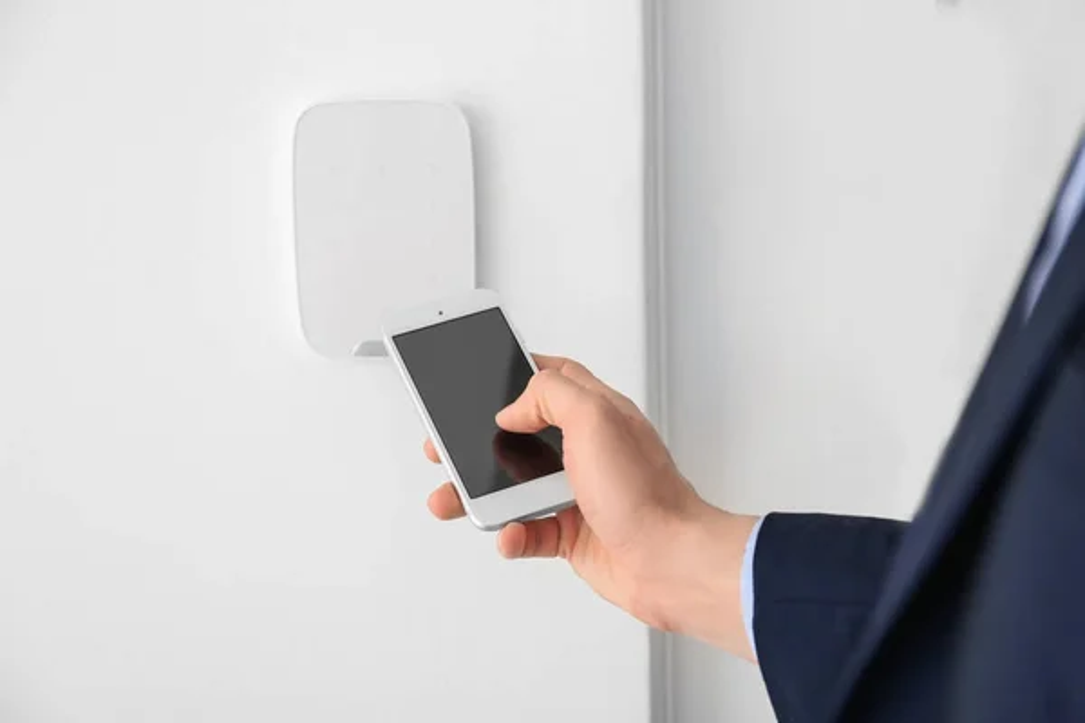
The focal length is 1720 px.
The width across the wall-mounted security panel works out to 11.4 cm.
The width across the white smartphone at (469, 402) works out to 7.5 cm.
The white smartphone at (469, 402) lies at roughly 103.0 cm from the camera.
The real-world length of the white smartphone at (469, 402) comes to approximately 14.2 cm.
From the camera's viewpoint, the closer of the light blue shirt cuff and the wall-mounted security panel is the light blue shirt cuff.
